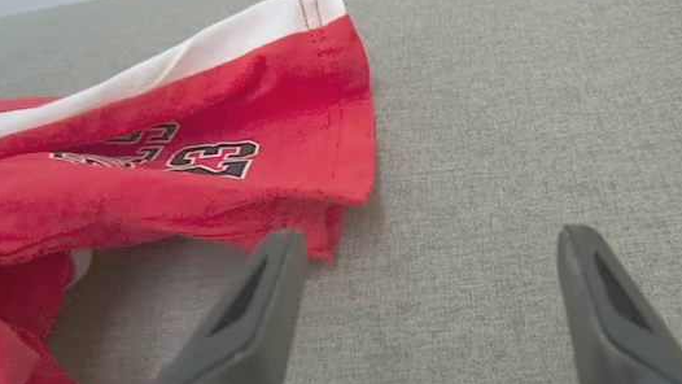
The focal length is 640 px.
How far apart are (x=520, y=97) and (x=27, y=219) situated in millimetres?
169

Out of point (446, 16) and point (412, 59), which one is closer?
point (412, 59)

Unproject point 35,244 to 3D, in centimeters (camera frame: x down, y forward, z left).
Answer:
(1.5, 19.7, 8.6)

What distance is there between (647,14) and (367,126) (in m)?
0.139

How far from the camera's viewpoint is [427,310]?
182 millimetres

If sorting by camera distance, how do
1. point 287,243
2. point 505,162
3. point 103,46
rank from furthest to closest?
point 103,46
point 505,162
point 287,243

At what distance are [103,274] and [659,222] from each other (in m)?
0.182

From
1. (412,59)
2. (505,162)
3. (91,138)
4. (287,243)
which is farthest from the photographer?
(412,59)

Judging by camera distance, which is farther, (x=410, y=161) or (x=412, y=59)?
(x=412, y=59)

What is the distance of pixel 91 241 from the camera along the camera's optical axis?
0.671 feet

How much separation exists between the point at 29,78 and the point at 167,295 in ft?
0.637

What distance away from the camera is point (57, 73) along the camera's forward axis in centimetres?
34.8

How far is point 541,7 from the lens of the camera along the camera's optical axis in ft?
0.962

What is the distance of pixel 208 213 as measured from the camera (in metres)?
0.201

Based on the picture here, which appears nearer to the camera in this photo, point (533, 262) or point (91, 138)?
point (533, 262)

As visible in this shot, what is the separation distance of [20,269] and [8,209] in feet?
0.068

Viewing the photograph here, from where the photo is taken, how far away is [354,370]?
0.175 meters

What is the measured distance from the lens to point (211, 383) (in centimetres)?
8.4

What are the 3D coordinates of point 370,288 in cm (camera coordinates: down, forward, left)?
(2.9, 19.4, -0.9)

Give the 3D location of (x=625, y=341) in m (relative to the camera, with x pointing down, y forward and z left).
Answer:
(0.020, 0.079, -0.038)

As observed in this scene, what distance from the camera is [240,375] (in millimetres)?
88

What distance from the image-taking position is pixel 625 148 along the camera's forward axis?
0.209 meters

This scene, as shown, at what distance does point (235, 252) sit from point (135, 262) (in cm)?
3.4
